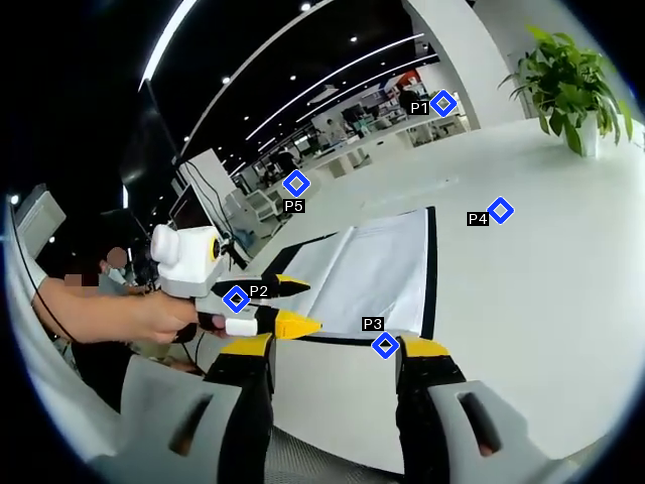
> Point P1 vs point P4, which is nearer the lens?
point P4
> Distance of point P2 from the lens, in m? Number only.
0.24
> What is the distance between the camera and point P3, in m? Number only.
0.23
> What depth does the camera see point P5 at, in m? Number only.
2.85
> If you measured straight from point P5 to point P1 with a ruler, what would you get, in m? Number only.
3.60
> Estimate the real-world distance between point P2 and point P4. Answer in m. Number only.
0.44
